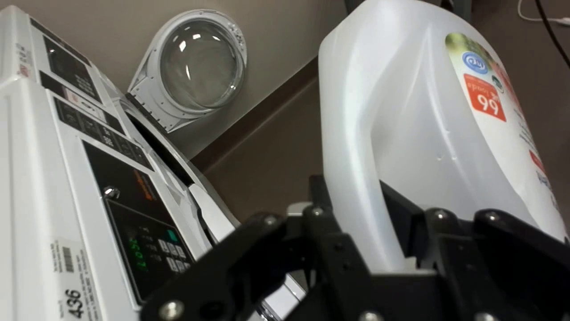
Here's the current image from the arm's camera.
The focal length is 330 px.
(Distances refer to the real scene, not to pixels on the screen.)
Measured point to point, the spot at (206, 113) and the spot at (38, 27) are 67.9 cm apart.
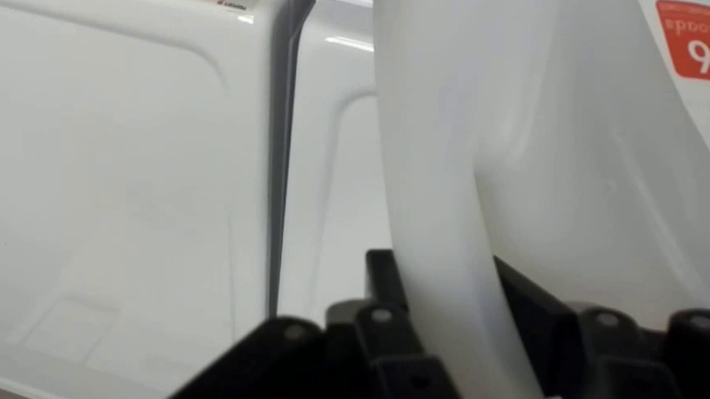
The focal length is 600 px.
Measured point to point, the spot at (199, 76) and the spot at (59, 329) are 44.8 cm apart.
